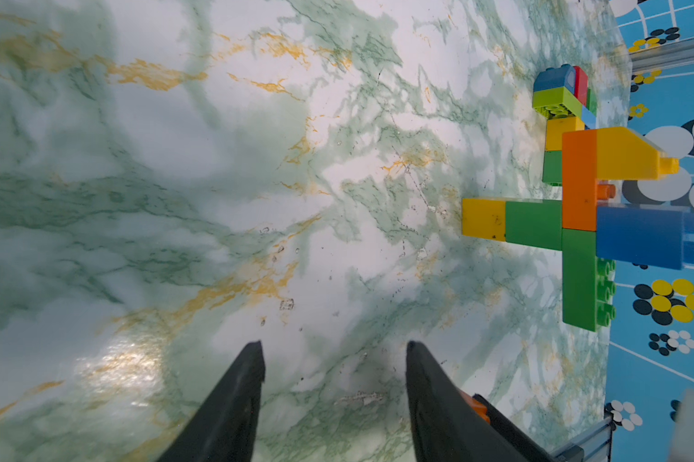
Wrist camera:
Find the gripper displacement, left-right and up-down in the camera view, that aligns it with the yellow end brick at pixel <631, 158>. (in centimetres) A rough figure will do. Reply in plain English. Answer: The in-plane displacement between the gripper axis and the yellow end brick at pixel <631, 158> amounts to 19 cm to the right and 2 cm up.
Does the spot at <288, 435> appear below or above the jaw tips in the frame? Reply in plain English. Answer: In the frame, the spot at <288, 435> is below the jaw tips.
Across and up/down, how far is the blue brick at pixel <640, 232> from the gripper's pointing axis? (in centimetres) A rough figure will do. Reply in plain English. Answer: The in-plane displacement from the gripper axis to the blue brick at pixel <640, 232> amounts to 19 cm to the right and 2 cm down.
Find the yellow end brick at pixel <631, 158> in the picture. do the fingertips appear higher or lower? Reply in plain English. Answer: The fingertips are lower in the picture.
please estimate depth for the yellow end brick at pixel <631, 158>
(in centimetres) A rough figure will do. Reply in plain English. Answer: From the lens, the yellow end brick at pixel <631, 158> is about 19 cm away.
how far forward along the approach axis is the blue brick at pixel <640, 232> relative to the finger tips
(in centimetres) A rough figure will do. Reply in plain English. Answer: The along-axis distance from the fingertips to the blue brick at pixel <640, 232> works out to 9 cm.
